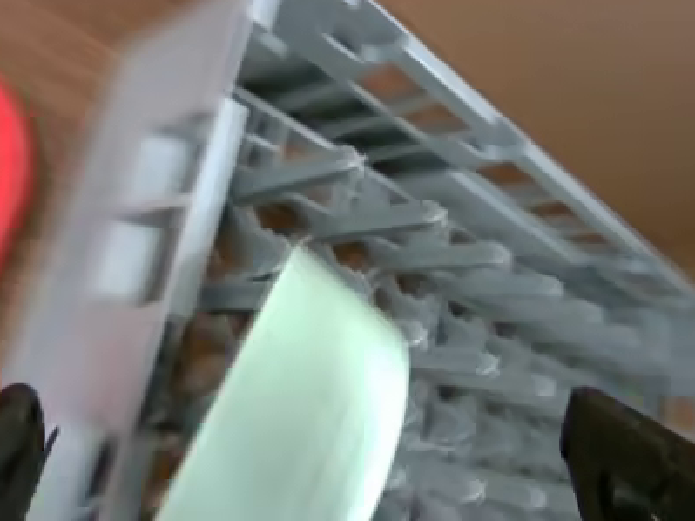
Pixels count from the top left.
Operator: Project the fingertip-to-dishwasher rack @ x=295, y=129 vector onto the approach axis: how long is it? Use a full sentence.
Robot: Projected onto the approach axis, the distance from the fingertips to the dishwasher rack @ x=295, y=129 comes to 21.9 cm.
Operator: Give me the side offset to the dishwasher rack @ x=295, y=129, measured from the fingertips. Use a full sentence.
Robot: Seen from the wrist camera, the dishwasher rack @ x=295, y=129 is offset from the fingertips by 0.5 cm left.
